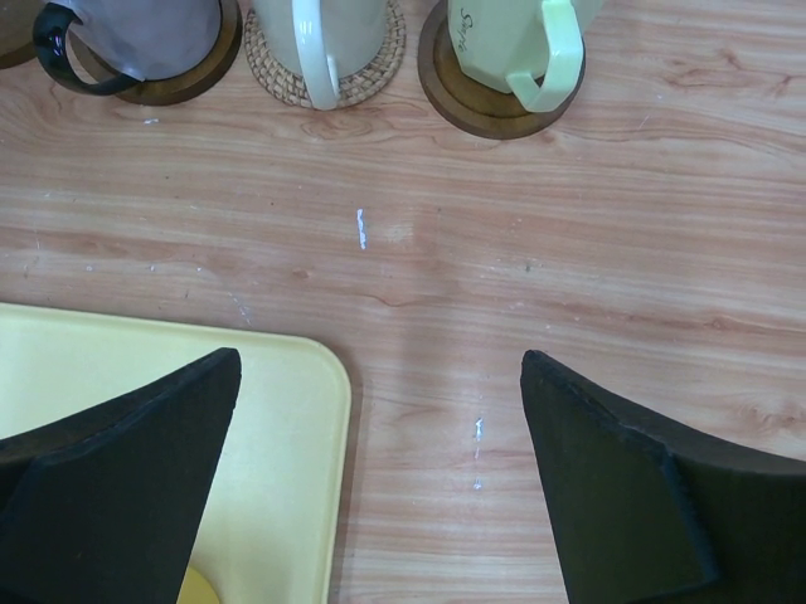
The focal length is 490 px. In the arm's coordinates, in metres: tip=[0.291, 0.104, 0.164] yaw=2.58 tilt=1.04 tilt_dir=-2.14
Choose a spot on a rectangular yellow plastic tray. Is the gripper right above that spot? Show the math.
Rectangular yellow plastic tray: pixel (267, 531)
Going straight down, the gripper lands at: (384, 374)
Gap right in the image ≈ -0.066 m
Gap up in the image ≈ -0.090 m
Image right, in the arm's axes = (cos(yaw), sin(yaw)) = (cos(2.58), sin(2.58)) = (-0.846, 0.533)
Image up, in the arm's axes = (-sin(yaw), cos(yaw)) = (-0.533, -0.846)
Move = gap right × image right + gap up × image up = -0.066 × (-0.846, 0.533) + (-0.090) × (-0.533, -0.846) = (0.104, 0.041) m
New position = tip + move = (0.291, 0.104) + (0.104, 0.041) = (0.395, 0.145) m
Length of the move = √(0.104² + 0.041²) = 0.112 m
Lined up (within 0.02 m)? 0.112 ≥ 0.02, so no
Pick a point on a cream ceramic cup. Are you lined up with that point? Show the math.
Cream ceramic cup: pixel (510, 43)
Going straight down, the gripper lands at: (384, 374)
Gap right in the image ≈ 0.064 m
Gap up in the image ≈ 0.164 m
Image right, in the arm's axes = (cos(yaw), sin(yaw)) = (cos(2.58), sin(2.58)) = (-0.846, 0.533)
Image up, in the arm's axes = (-sin(yaw), cos(yaw)) = (-0.533, -0.846)
Move = gap right × image right + gap up × image up = 0.064 × (-0.846, 0.533) + 0.164 × (-0.533, -0.846) = (-0.142, -0.105) m
New position = tip + move = (0.291, 0.104) + (-0.142, -0.105) = (0.149, -0.001) m
Length of the move = √((-0.142)² + (-0.105)²) = 0.177 m
Lined up (within 0.02 m)? 0.177 ≥ 0.02, so no
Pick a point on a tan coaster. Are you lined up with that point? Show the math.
Tan coaster: pixel (278, 81)
Going straight down, the gripper lands at: (384, 374)
Gap right in the image ≈ -0.070 m
Gap up in the image ≈ 0.188 m
Image right, in the arm's axes = (cos(yaw), sin(yaw)) = (cos(2.58), sin(2.58)) = (-0.846, 0.533)
Image up, in the arm's axes = (-sin(yaw), cos(yaw)) = (-0.533, -0.846)
Move = gap right × image right + gap up × image up = -0.070 × (-0.846, 0.533) + 0.188 × (-0.533, -0.846) = (-0.041, -0.196) m
New position = tip + move = (0.291, 0.104) + (-0.041, -0.196) = (0.250, -0.092) m
Length of the move = √((-0.041)² + (-0.196)²) = 0.200 m
Lined up (within 0.02 m)? 0.200 ≥ 0.02, so no
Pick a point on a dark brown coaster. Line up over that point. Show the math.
Dark brown coaster: pixel (488, 113)
Going straight down, the gripper lands at: (384, 374)
Gap right in the image ≈ 0.065 m
Gap up in the image ≈ 0.164 m
Image right, in the arm's axes = (cos(yaw), sin(yaw)) = (cos(2.58), sin(2.58)) = (-0.846, 0.533)
Image up, in the arm's axes = (-sin(yaw), cos(yaw)) = (-0.533, -0.846)
Move = gap right × image right + gap up × image up = 0.065 × (-0.846, 0.533) + 0.164 × (-0.533, -0.846) = (-0.142, -0.104) m
New position = tip + move = (0.291, 0.104) + (-0.142, -0.104) = (0.149, 0.000) m
Length of the move = √((-0.142)² + (-0.104)²) = 0.176 m
Lined up already (within 0.02 m)? 0.176 ≥ 0.02, so no
